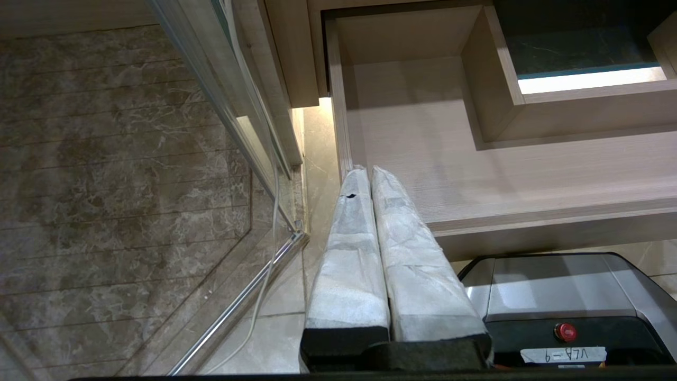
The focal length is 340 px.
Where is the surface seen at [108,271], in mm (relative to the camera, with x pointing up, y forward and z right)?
(-160, 721, -487)

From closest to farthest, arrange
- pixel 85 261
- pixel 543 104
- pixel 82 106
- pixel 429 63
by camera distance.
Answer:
pixel 543 104
pixel 429 63
pixel 85 261
pixel 82 106

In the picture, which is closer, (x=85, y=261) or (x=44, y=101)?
(x=85, y=261)

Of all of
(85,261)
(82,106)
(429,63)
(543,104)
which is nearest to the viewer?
(543,104)

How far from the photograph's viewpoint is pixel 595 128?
56.1 centimetres

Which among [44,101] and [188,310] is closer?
[188,310]

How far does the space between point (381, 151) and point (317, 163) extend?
0.287m

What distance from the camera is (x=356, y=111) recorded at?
1.959ft

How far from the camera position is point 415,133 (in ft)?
1.904

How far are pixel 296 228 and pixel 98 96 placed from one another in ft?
2.137

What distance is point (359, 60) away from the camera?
24.23 inches

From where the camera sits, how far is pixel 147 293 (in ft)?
2.306

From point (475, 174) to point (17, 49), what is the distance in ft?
4.117

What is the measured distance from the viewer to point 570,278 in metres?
0.504

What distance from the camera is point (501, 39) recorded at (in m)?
0.499

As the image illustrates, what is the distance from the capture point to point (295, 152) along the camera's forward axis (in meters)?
0.732

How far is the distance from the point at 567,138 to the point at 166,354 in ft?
2.732

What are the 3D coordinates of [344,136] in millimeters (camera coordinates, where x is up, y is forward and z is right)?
(81, 462, 9)

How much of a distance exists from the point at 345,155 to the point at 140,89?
73.0cm

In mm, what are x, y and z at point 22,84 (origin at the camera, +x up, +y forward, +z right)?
(301, 914, -847)

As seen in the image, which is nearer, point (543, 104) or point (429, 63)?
point (543, 104)

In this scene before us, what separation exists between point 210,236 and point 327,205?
0.267m

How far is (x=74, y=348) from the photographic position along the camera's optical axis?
2.210ft
